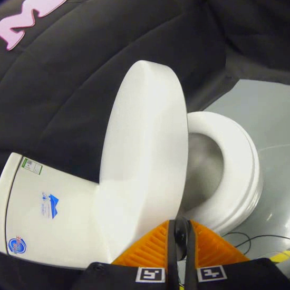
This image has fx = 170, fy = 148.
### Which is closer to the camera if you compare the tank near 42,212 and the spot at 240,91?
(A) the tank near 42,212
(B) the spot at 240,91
A

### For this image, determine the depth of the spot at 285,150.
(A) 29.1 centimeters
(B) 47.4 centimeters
B

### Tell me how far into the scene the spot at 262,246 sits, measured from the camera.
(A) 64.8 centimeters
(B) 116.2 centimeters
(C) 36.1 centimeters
C

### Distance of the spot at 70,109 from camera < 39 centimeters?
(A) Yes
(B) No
B

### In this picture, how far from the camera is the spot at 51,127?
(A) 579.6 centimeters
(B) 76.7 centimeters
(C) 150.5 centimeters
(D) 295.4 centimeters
B

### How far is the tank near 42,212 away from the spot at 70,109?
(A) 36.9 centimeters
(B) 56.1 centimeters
B

